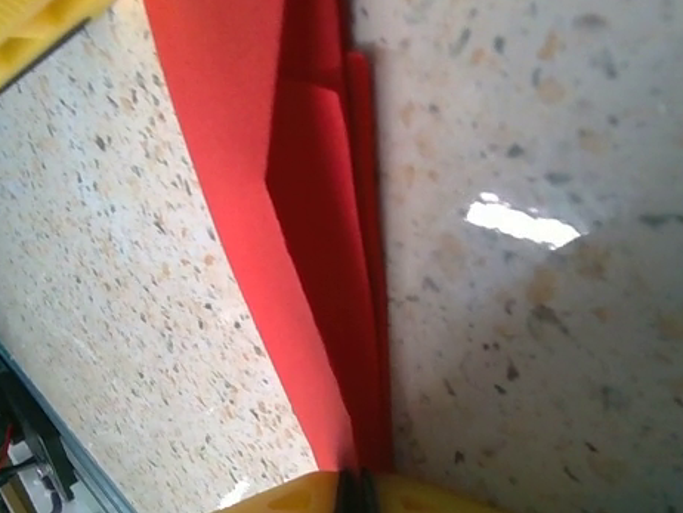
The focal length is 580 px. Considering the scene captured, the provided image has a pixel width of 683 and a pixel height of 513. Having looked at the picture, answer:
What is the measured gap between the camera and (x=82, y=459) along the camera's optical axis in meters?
0.33

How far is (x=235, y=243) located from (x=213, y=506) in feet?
0.36

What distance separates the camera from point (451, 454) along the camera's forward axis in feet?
0.25

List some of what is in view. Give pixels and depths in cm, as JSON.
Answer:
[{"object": "paper plane", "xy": [315, 176], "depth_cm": 7.2}]

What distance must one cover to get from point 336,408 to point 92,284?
4.53 inches

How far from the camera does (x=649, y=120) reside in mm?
45

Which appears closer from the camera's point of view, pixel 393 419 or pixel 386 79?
pixel 386 79

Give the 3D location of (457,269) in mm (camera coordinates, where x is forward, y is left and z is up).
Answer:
(65, -13, -2)

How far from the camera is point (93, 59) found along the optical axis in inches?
4.46

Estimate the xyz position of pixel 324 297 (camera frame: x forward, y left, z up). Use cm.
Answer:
(7.8, 0.2, -0.6)

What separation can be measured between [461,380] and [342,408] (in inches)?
0.80

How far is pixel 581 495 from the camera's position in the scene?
0.06m

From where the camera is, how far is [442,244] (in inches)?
2.57

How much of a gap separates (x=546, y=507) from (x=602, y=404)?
1.9cm

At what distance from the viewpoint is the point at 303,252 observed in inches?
3.03

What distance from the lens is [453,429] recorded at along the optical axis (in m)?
0.07

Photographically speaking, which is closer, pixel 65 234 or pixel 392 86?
pixel 392 86

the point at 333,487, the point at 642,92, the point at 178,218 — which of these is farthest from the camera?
the point at 178,218
